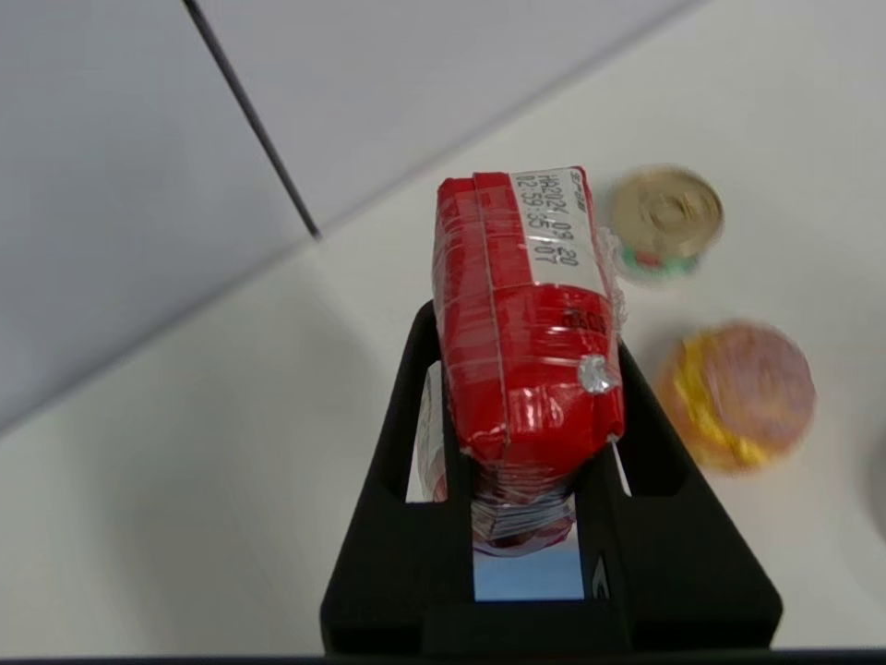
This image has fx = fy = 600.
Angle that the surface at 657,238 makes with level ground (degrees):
8
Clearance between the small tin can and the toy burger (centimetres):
5.7
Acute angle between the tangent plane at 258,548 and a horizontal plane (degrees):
0
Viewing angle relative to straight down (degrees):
29
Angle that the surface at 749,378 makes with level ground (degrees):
11
